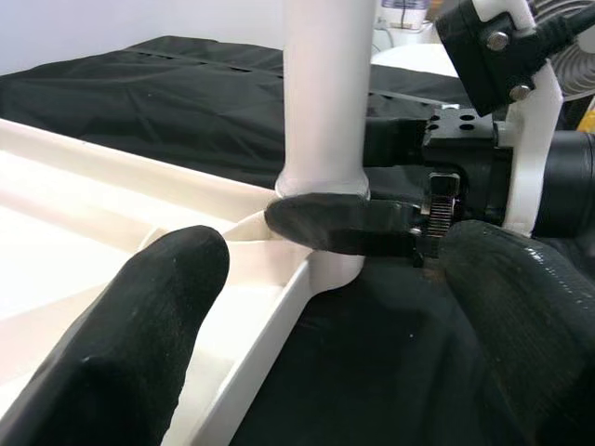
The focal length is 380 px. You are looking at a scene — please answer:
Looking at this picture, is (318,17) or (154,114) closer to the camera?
(318,17)

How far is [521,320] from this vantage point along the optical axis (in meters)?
0.066

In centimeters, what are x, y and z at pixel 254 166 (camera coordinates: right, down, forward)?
(-3.6, -4.2, 28.9)

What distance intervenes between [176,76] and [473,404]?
404mm

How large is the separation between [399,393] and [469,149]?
10.2cm

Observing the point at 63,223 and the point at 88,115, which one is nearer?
the point at 63,223

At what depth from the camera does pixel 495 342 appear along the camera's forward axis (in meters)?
0.073

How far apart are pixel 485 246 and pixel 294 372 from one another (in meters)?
0.110

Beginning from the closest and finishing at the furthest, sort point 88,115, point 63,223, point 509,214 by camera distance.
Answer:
point 509,214 < point 63,223 < point 88,115

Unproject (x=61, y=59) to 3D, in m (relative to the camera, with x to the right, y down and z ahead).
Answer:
(-0.290, -0.196, 0.452)

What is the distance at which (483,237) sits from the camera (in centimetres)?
8.3

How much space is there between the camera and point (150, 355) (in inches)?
2.39

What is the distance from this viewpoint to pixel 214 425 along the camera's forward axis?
119mm

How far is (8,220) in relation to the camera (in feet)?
0.737

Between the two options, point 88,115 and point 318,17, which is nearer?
point 318,17

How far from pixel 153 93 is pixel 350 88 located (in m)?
0.270

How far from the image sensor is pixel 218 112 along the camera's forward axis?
345mm

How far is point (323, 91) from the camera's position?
0.162 meters

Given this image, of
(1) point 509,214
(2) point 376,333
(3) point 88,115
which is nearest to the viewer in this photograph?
(1) point 509,214

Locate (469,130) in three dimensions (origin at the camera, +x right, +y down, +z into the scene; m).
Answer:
(0.068, -0.037, 0.153)

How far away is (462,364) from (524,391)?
0.108 m

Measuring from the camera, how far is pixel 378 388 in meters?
0.156

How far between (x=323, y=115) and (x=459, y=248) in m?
0.099
